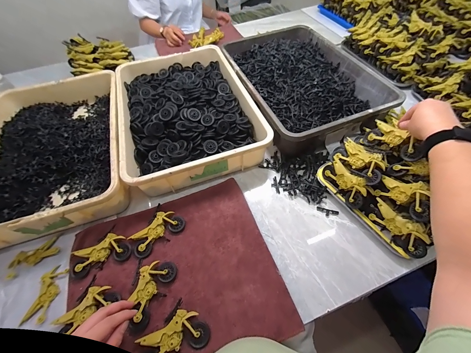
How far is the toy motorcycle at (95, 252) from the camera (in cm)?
44.5
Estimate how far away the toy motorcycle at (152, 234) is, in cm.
46.2
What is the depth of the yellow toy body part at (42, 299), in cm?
41.6
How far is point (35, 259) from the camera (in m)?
0.444
